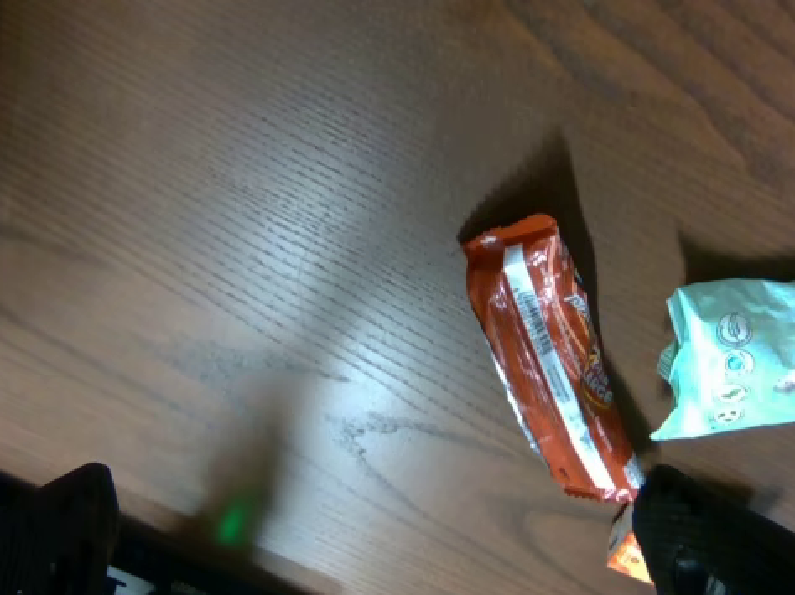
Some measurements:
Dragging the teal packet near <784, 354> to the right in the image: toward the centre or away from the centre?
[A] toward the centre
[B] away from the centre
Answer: B
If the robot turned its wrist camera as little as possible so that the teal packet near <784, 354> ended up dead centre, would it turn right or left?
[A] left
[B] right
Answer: B
